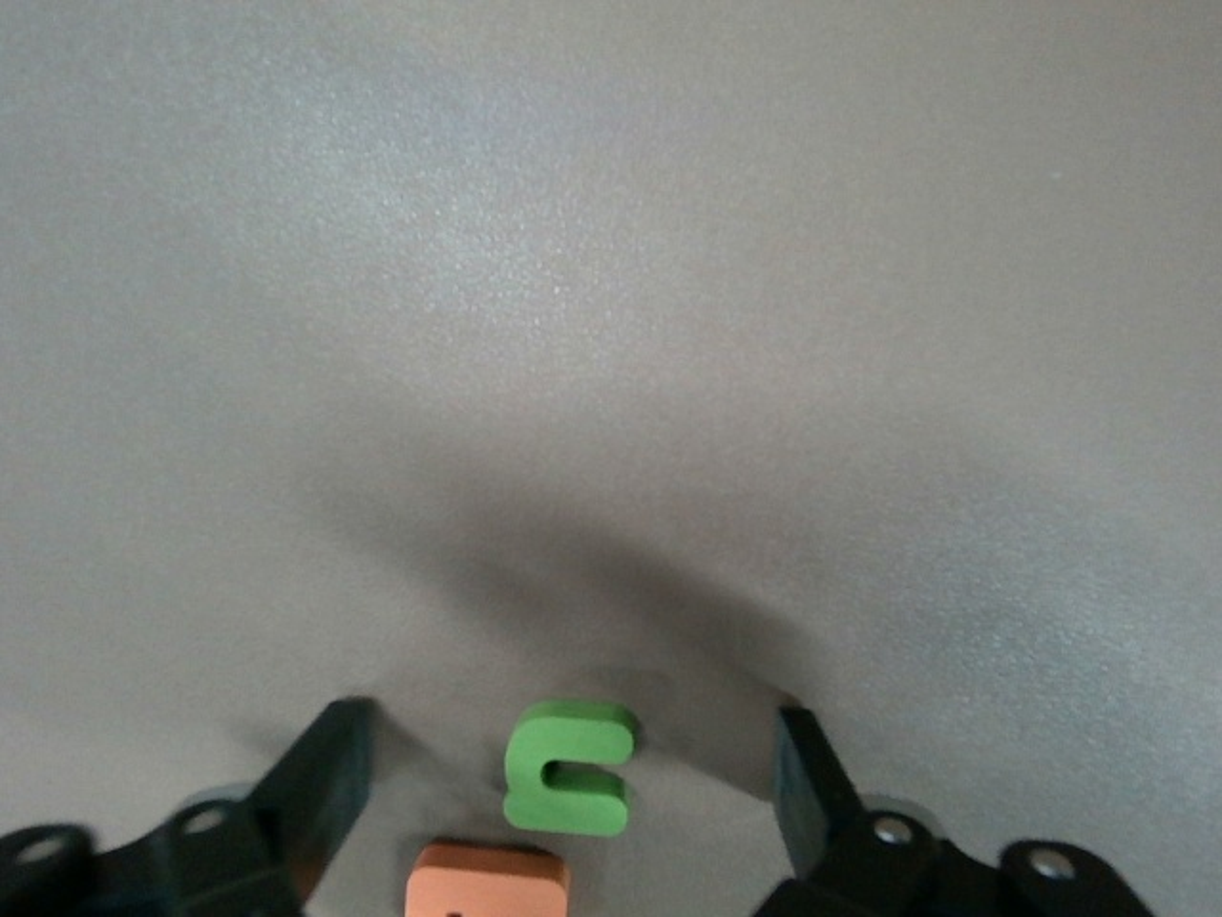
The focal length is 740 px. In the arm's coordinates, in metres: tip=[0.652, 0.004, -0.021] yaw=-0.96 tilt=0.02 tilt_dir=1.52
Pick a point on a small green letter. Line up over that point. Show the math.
Small green letter: at (558, 734)
Going straight down, the gripper lands at: (570, 746)
Offset right in the picture ≈ 0.000 m
Offset up in the picture ≈ 0.014 m
Picture right, in the arm's axes = (cos(yaw), sin(yaw)) = (cos(-0.96), sin(-0.96)) = (0.574, -0.819)
Picture up, in the arm's axes = (-sin(yaw), cos(yaw)) = (0.819, 0.574)
Move = offset right × picture right + offset up × picture up = 0.000 × (0.574, -0.819) + 0.014 × (0.819, 0.574) = (0.011, 0.008) m
Target = tip + move = (0.652, 0.004) + (0.011, 0.008) = (0.663, 0.012) m
Distance to move = √(0.011² + 0.008²) = 0.014 m
Lined up before the move (within 0.02 m)? 0.014 < 0.02, so yes
